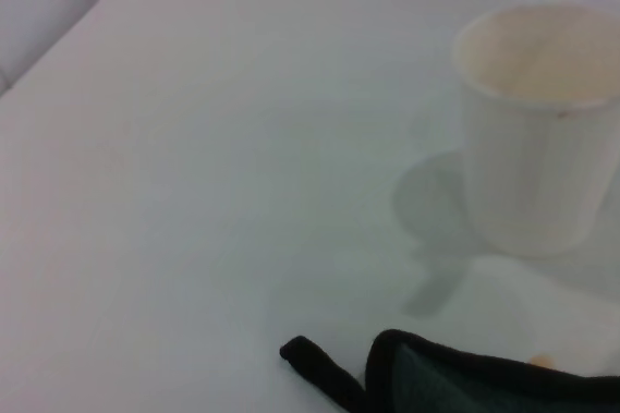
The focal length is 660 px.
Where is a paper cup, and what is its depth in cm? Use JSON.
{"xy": [555, 124], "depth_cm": 22.0}
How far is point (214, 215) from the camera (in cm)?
31.7
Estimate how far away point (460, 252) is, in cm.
28.9
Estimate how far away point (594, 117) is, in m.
0.219
